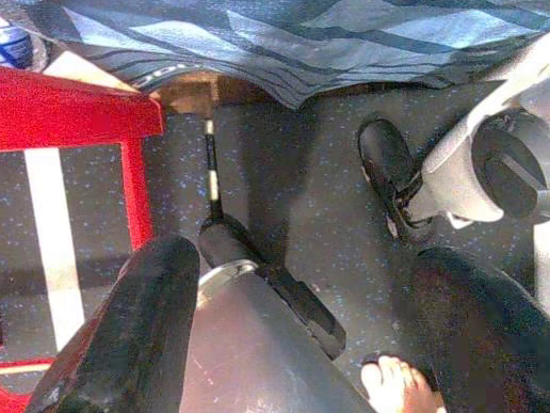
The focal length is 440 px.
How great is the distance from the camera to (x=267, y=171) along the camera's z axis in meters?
0.658

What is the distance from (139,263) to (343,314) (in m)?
0.649

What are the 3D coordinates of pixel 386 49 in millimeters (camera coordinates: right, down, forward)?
(92, -130, 362)

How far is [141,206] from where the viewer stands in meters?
0.552

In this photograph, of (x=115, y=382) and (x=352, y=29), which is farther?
(x=352, y=29)

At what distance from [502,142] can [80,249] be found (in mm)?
567

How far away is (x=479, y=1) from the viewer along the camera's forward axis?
0.324 metres

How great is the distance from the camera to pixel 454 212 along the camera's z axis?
43.1 cm

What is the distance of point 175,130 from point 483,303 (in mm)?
609

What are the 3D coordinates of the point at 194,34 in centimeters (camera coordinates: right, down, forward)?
(-6.2, -13.2, 33.4)

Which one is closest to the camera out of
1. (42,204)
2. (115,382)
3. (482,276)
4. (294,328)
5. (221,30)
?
(115,382)

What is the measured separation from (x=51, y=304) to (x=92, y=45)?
0.431m

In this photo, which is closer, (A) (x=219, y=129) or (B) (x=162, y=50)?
(B) (x=162, y=50)

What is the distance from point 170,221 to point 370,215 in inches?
12.17

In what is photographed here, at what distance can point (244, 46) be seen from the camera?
0.350 m

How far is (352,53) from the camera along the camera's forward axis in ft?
1.177

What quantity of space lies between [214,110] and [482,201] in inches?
16.11

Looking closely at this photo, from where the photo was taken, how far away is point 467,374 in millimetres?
78

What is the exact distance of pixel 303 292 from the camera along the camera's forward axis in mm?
285

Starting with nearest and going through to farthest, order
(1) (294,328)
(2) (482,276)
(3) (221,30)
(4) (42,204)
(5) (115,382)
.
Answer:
(5) (115,382)
(2) (482,276)
(1) (294,328)
(3) (221,30)
(4) (42,204)

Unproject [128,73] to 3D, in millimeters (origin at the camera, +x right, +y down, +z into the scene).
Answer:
(-172, -156, 507)

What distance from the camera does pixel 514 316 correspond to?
0.069 metres

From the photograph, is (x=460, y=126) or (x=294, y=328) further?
(x=460, y=126)
